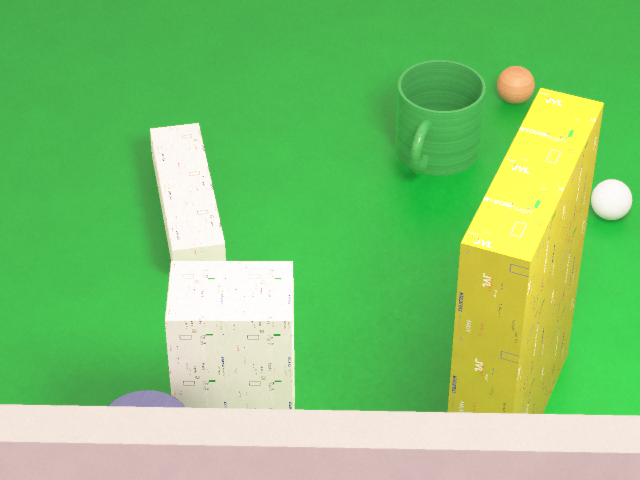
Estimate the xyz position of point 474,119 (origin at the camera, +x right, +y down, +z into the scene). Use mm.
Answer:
(154, -120, 1664)

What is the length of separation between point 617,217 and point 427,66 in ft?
0.819

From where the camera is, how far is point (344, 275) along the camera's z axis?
5.206ft

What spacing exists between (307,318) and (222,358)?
216 mm

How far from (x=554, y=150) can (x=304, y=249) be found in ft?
1.314

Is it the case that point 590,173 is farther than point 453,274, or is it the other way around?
point 453,274

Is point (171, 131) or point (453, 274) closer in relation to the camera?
point (453, 274)

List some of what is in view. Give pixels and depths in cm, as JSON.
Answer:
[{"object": "ball", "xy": [515, 84], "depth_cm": 175.5}]

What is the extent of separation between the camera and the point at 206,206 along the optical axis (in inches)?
63.16

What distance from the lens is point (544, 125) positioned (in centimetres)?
129.4

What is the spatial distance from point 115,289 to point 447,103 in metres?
0.410

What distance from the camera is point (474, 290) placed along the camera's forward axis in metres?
1.220

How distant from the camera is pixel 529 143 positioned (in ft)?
4.192

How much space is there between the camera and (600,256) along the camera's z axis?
5.271ft

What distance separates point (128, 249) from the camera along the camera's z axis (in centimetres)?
161.4

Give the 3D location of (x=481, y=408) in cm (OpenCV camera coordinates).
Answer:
(12.5, 13.1, 129.9)

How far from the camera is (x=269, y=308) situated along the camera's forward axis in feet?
4.331

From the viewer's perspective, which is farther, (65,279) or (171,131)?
(171,131)
